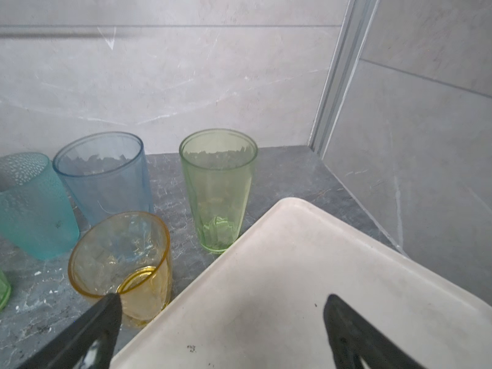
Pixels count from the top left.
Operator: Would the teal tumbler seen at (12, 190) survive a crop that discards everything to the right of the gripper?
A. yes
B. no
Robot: A
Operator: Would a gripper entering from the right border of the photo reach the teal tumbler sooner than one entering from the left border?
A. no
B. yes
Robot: A
